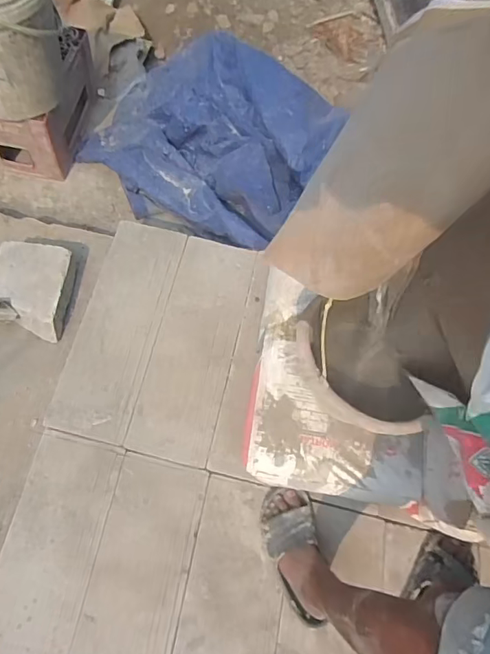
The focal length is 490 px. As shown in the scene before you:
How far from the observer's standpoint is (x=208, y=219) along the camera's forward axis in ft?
4.95

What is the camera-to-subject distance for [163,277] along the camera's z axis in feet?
4.26

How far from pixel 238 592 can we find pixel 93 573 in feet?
0.99

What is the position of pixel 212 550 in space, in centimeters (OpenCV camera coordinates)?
(-7.6, 47.7, 106.2)

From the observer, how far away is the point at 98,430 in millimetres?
1119

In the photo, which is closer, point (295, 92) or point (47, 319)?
point (47, 319)

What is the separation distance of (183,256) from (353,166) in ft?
2.84

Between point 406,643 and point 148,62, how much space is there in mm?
2097

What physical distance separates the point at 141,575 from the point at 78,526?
0.17m

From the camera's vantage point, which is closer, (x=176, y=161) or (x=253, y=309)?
(x=253, y=309)

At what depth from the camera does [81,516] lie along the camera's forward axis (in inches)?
41.07

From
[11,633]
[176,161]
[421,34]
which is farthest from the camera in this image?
[176,161]

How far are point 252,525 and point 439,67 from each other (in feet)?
3.07

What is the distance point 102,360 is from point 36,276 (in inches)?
12.00

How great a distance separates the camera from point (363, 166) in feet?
1.62

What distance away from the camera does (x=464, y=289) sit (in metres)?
0.76

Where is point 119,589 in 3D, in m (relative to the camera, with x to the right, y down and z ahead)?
(-0.262, 0.536, 0.999)

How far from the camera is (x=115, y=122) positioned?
173.4 cm

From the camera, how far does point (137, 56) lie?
194.9 centimetres

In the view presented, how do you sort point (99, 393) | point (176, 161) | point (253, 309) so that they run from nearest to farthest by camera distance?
point (99, 393) → point (253, 309) → point (176, 161)

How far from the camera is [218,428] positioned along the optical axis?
1164 millimetres

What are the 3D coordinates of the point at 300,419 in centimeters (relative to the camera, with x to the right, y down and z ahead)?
(11.2, 19.3, 105.8)

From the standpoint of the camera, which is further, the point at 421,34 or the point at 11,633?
the point at 11,633
